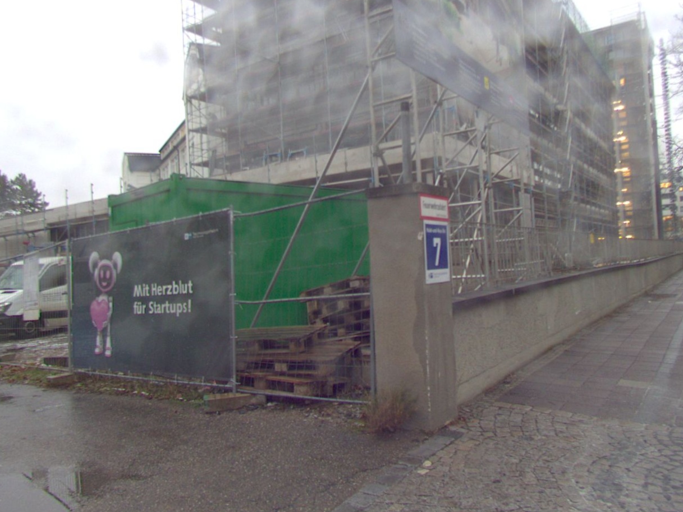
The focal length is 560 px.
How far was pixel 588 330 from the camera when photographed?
952 centimetres

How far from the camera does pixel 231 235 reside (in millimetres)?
5641

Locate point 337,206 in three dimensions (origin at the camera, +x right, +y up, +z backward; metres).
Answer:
(-0.08, 0.89, -10.32)

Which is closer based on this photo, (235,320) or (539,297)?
(235,320)

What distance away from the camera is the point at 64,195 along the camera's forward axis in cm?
3227

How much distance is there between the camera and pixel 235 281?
576 cm

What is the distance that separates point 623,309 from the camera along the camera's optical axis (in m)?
12.9

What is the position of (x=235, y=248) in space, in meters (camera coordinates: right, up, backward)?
(-1.09, 0.08, -5.79)

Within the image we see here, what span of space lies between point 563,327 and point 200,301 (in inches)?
212

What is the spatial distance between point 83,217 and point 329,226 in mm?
27855

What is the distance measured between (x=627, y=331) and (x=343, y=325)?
514 centimetres

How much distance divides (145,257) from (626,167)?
71.9 m

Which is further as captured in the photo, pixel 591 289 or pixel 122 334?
pixel 591 289

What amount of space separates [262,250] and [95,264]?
2.57 meters

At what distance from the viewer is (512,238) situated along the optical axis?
7008mm

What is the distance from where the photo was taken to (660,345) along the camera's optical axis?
8.03 metres

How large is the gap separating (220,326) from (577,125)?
5696cm

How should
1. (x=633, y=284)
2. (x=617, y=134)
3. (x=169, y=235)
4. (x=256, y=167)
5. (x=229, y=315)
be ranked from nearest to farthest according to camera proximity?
(x=229, y=315) < (x=169, y=235) < (x=633, y=284) < (x=256, y=167) < (x=617, y=134)

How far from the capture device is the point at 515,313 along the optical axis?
6.51m

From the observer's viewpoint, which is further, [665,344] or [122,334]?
[665,344]

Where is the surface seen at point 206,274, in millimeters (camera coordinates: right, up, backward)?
(-1452, -191, -5988)

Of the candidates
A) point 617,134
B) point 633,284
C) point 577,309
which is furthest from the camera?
point 617,134

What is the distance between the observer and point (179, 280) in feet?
20.9
